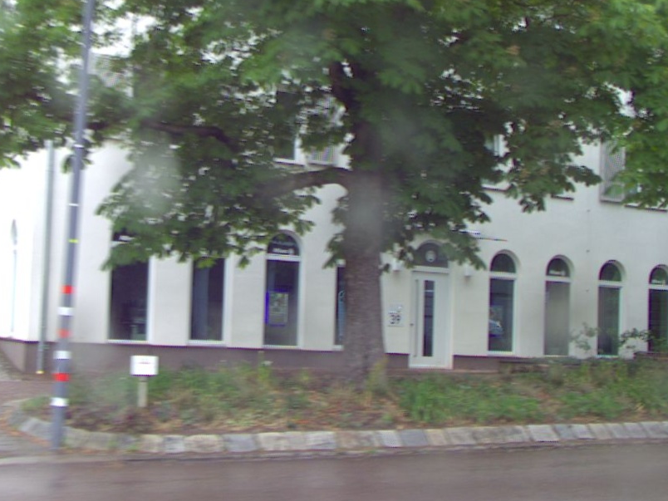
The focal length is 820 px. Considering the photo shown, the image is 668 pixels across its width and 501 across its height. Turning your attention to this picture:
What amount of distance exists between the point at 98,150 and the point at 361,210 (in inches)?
257

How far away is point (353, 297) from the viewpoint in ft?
38.5

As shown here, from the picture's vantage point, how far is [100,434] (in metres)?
8.03

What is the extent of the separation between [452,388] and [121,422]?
4199 millimetres

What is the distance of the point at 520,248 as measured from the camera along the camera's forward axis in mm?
21233

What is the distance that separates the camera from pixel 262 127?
11.1 metres

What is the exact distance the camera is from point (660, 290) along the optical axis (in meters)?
24.1

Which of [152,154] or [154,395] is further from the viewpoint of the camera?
[152,154]

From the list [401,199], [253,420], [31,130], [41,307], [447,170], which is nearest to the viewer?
[253,420]

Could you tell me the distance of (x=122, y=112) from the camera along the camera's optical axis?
10.2 m

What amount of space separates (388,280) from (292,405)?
9.85 meters

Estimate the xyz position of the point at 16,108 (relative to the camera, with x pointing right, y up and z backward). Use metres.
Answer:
(-3.79, 1.66, -9.38)

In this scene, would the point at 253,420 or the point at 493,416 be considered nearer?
the point at 253,420

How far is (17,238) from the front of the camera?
51.1 feet

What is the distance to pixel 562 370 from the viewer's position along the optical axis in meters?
13.0

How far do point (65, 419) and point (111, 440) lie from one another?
0.67m

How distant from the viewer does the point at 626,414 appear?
1087 centimetres

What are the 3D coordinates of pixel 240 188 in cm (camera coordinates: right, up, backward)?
(-141, 89, -1220)

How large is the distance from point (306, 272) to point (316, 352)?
1.69 metres

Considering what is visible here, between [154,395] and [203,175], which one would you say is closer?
[154,395]

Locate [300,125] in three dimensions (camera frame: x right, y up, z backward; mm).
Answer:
(-491, 1612, -11256)

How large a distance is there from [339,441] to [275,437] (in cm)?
71

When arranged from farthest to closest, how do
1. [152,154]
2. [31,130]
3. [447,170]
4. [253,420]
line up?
[447,170] > [152,154] > [31,130] > [253,420]
